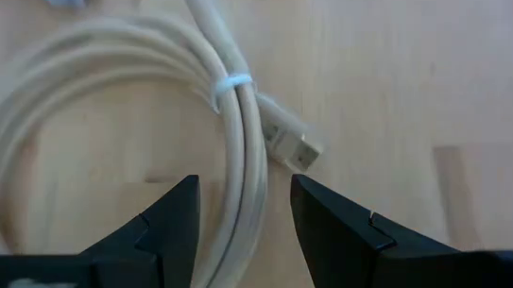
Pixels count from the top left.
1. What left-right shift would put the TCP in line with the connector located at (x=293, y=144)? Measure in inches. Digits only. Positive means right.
0.7
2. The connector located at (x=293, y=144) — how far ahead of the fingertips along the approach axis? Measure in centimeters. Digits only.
2.0
